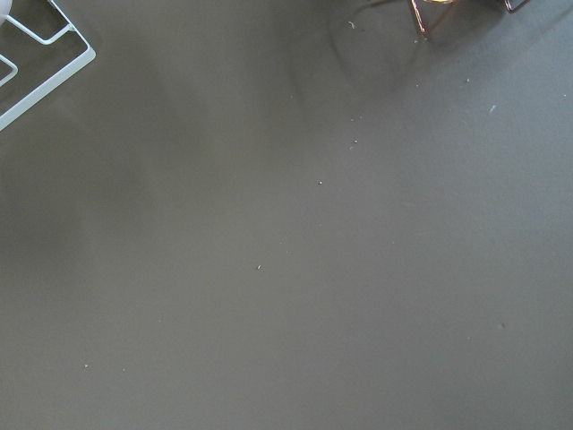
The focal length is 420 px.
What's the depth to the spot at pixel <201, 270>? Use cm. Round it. about 35 cm
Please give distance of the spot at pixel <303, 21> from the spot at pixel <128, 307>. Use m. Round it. about 0.29 m
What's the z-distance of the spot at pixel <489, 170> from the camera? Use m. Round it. about 0.38 m
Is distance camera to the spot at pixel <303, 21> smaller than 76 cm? yes
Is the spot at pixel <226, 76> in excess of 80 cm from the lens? no
